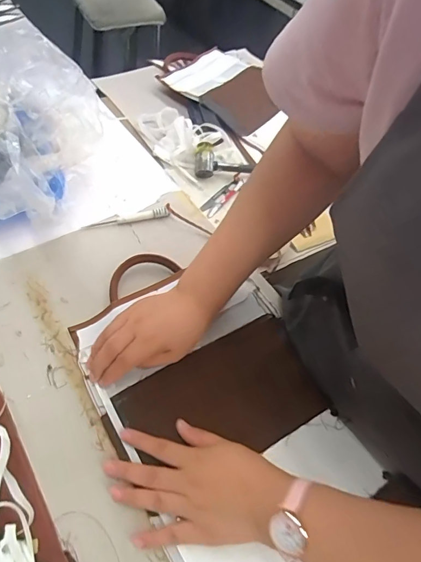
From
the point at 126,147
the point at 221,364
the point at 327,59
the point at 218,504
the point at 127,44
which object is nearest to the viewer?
the point at 327,59

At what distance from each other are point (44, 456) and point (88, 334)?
0.14 metres

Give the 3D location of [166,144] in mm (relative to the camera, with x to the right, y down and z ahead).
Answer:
(-83, -235, 688)

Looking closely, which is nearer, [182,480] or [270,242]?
[182,480]

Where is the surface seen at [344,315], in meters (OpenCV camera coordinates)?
(0.126, 0.036, 0.418)

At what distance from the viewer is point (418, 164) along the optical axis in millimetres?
224

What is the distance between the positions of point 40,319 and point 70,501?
0.657ft

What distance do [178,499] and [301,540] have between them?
0.349 feet

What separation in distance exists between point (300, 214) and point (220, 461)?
0.26 meters

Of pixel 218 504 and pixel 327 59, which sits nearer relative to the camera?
pixel 327 59

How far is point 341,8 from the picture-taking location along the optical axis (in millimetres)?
242

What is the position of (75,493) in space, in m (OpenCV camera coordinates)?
(-0.131, 0.204, 0.354)

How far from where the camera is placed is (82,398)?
1.327 feet

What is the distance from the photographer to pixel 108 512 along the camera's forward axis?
357mm

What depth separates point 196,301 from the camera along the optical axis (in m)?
0.42

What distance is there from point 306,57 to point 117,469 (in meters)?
0.37

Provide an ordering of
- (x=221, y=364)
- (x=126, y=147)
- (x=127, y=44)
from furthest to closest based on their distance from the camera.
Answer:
1. (x=127, y=44)
2. (x=126, y=147)
3. (x=221, y=364)

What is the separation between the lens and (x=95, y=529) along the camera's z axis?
0.35m

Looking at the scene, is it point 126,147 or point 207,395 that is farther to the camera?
point 126,147

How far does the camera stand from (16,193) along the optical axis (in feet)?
1.45

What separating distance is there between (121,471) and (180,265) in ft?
0.84

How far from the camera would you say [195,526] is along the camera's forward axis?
1.136 ft

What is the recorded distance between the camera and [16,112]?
0.43 m
